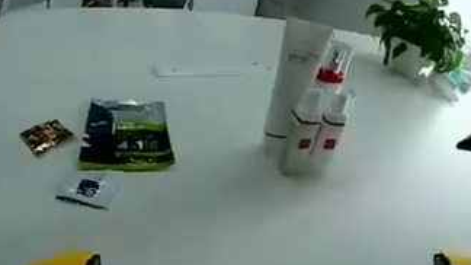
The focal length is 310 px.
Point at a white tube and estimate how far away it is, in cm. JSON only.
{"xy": [307, 40], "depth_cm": 34.7}
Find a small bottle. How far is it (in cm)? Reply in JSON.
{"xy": [307, 112], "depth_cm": 35.1}
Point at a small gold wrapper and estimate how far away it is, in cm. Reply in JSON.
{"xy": [48, 134], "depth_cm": 32.4}
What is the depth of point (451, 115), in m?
0.803
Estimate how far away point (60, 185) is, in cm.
26.7
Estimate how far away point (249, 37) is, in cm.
94.4
